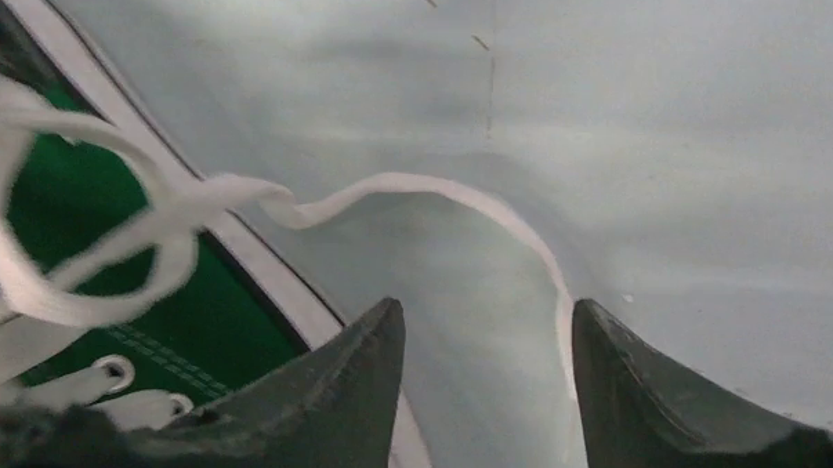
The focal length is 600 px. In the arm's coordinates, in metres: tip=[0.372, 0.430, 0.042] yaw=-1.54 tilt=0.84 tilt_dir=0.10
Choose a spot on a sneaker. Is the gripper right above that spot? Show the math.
Sneaker: at (73, 304)
Spot straight below the gripper: (493, 290)
Offset right in the image: about -0.085 m
Offset up in the image: about 0.005 m (measured in the arm's xy plane; from this camera angle, the point appears below the landing spot)
Image right, in the arm's axes = (cos(yaw), sin(yaw)) = (cos(-1.54), sin(-1.54)) = (0.031, -1.000)
Image up, in the arm's axes = (-sin(yaw), cos(yaw)) = (1.000, 0.031)
Move = offset right * image right + offset up * image up = -0.085 * (0.031, -1.000) + 0.005 * (1.000, 0.031) = (0.002, 0.085) m
New position = tip + move = (0.372, 0.430) + (0.002, 0.085) = (0.374, 0.515) m
Length of the move = sqrt(0.002^2 + 0.085^2) = 0.085 m
Lined up (within 0.02 m)? 0.085 >= 0.02, so no
